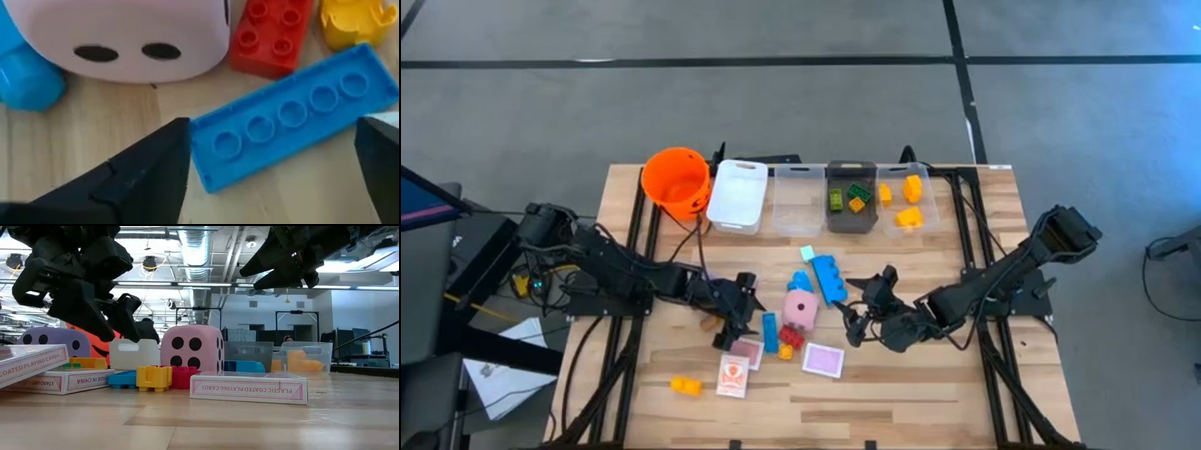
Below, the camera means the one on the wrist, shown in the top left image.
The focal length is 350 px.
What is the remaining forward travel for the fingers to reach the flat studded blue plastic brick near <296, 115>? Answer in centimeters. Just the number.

4.5

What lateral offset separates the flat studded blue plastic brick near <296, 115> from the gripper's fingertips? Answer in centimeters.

right by 1.2

